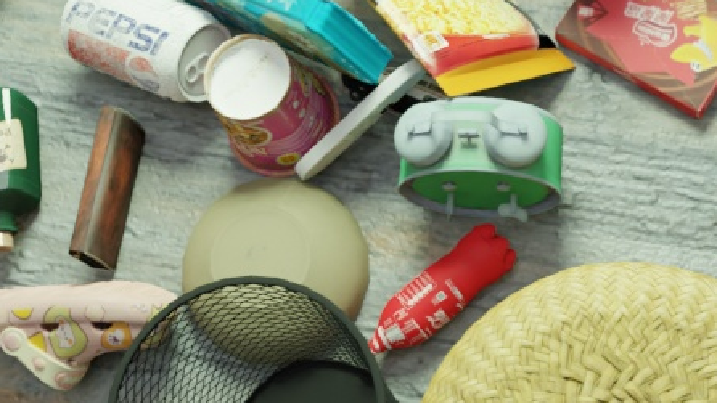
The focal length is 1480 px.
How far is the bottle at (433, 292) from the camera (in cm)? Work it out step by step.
Opposite edges: (371, 352), (505, 237)
Real span ≈ 13.4 cm
Apparent span = √((505 - 371)² + (352 - 237)²) = 177 px
Depth = focal length · real span / apparent span = 1480 · 13.4 / 177 = 112.0 cm
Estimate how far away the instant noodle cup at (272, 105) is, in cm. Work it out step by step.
Opposite edges: (208, 57), (313, 145)
Real span ≈ 10.8 cm
Apparent span = √((313 - 208)² + (145 - 57)²) = 137 px
Depth = focal length · real span / apparent span = 1480 · 10.8 / 137 = 116.7 cm
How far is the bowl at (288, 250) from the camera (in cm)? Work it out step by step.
Opposite edges: (183, 253), (369, 253)
Real span ≈ 14.5 cm
Apparent span = 369 - 183 = 186 px
Depth = focal length · real span / apparent span = 1480 · 14.5 / 186 = 115.4 cm
